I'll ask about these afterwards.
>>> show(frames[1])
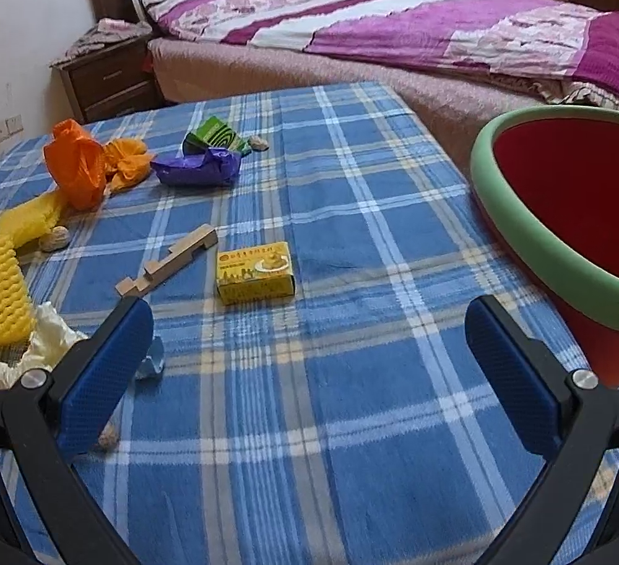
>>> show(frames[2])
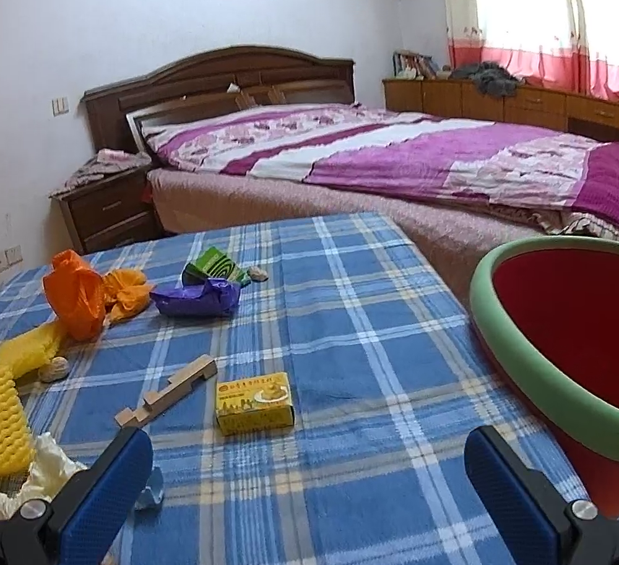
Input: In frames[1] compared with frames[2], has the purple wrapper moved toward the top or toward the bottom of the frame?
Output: toward the top
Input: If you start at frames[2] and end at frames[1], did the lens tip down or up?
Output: down
